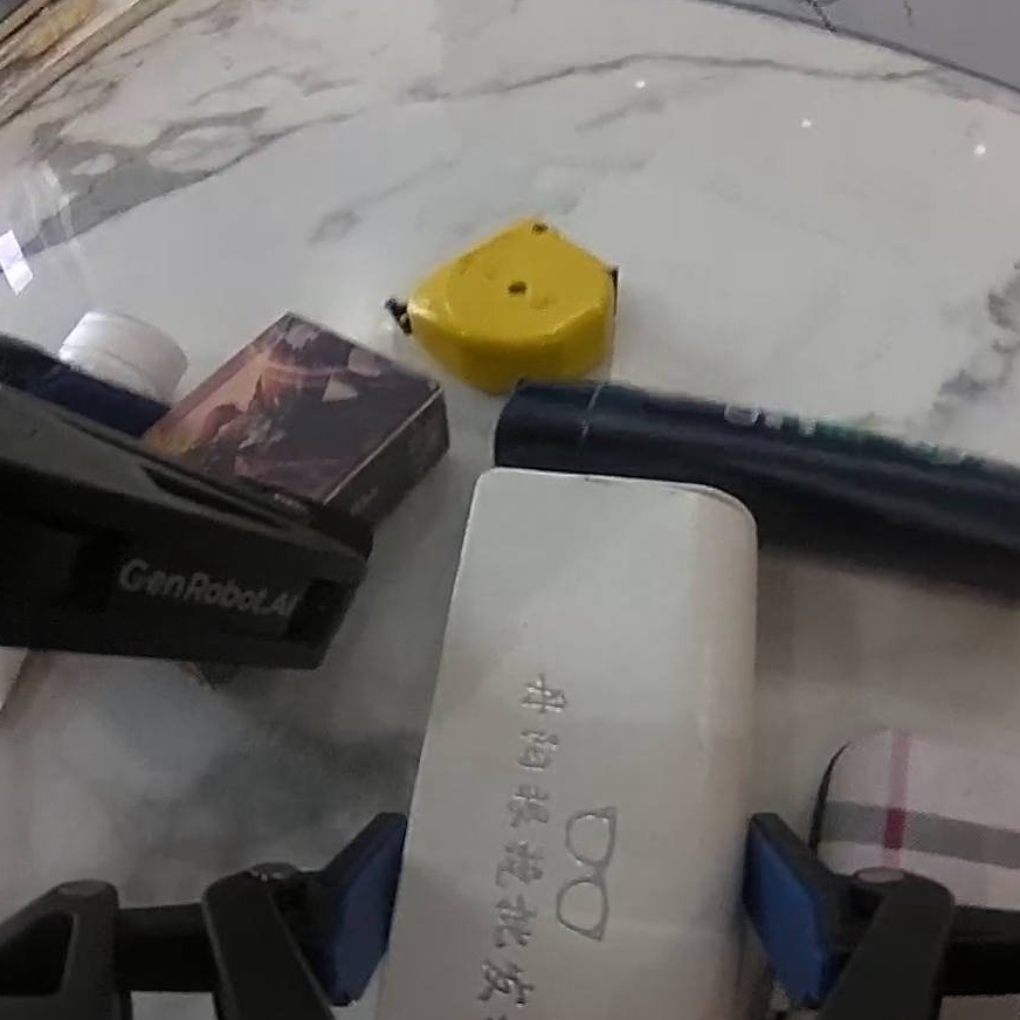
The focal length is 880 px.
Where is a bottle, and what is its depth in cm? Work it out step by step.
Location: (805, 507)
Opposite edges: (778, 551), (808, 421)
Size in pixels = √((808 - 778)² + (551 - 421)²) = 133 px
Physical size ≈ 2.8 cm
Depth = focal length × physical size / size in pixels = 880 × 2.8 / 133 = 18.5 cm
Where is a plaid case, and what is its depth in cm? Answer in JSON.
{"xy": [957, 811], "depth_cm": 15.0}
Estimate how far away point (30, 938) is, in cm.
7.7
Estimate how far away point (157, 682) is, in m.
0.184
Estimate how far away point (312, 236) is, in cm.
26.4
